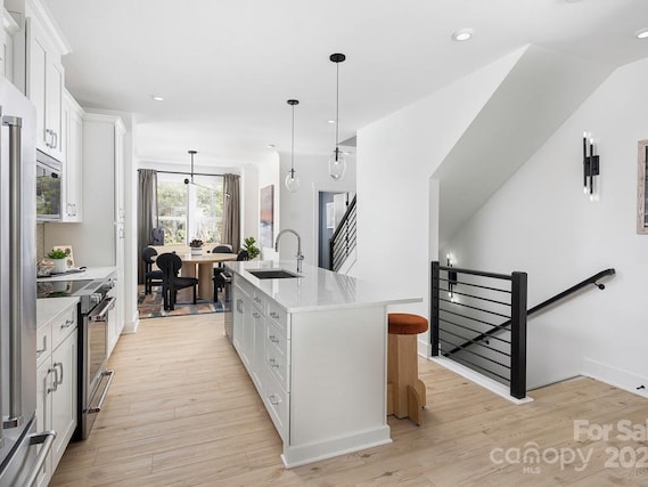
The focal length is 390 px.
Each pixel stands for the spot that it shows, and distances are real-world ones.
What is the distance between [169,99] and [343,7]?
2.52 metres

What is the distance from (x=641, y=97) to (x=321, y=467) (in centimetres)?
362

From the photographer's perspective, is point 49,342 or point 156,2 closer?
point 49,342

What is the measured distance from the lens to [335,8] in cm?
239

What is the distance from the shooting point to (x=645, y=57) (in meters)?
3.02

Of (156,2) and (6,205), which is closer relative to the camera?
(6,205)

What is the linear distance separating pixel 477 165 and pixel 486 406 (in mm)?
2267

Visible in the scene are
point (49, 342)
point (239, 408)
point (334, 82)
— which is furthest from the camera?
point (334, 82)

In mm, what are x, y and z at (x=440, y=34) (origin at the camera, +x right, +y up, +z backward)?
(814, 1458, -2701)

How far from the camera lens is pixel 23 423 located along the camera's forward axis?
1105mm

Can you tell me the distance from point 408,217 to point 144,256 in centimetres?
558

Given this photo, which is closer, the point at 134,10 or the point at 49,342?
the point at 49,342

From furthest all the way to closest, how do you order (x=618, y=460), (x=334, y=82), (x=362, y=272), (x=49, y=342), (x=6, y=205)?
(x=362, y=272) → (x=334, y=82) → (x=618, y=460) → (x=49, y=342) → (x=6, y=205)

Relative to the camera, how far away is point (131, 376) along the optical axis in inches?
132

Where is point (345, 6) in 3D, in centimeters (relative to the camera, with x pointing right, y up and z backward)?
(13, 145, -237)

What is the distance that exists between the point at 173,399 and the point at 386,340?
5.68 ft

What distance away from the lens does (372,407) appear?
7.53ft

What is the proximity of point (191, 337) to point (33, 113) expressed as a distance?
3.65m

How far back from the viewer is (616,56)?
3012mm

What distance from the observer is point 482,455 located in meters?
2.18

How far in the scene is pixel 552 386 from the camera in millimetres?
3192

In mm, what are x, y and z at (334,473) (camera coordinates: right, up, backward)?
(54, -1207, -2029)

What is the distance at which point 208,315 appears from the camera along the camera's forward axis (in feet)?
18.5
